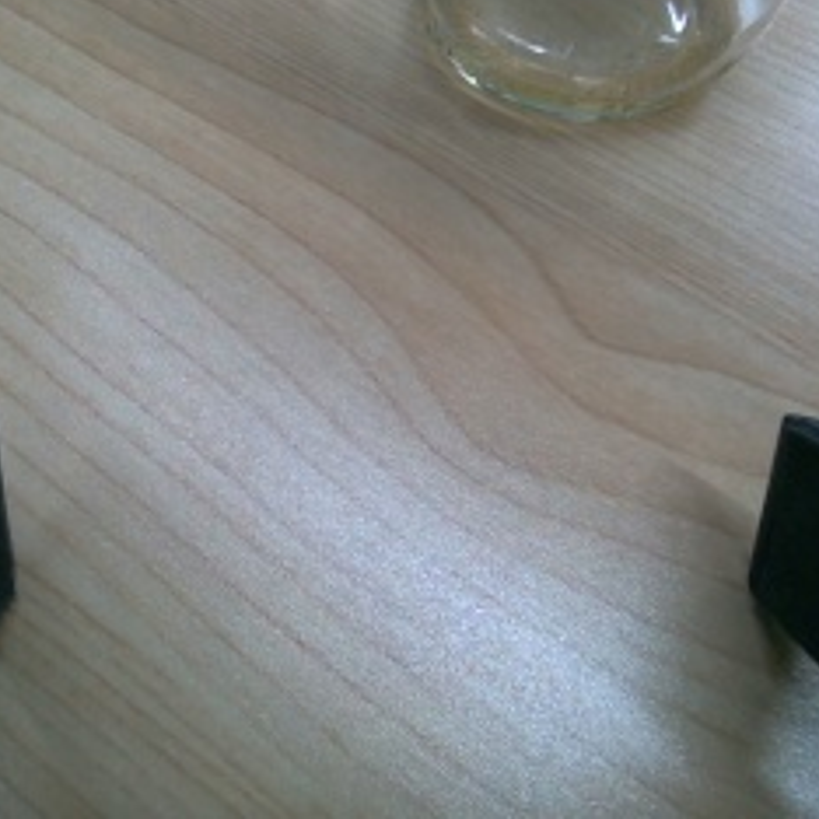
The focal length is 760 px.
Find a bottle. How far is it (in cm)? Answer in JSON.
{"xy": [582, 50], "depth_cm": 14.0}
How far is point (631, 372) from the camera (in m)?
0.111
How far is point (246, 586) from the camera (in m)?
0.099
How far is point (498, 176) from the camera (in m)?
0.127
